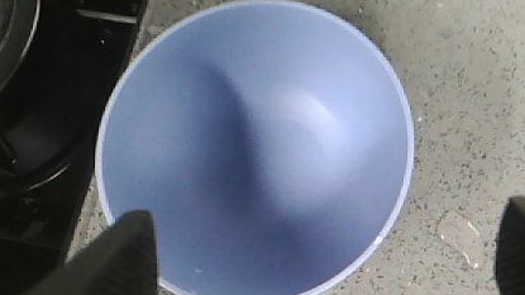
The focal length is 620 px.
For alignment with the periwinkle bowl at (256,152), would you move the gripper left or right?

Left

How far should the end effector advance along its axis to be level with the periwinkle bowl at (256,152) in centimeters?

21.8 cm

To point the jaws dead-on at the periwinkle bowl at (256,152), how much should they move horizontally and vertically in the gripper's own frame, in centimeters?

4.0 cm to the left, 9.2 cm down

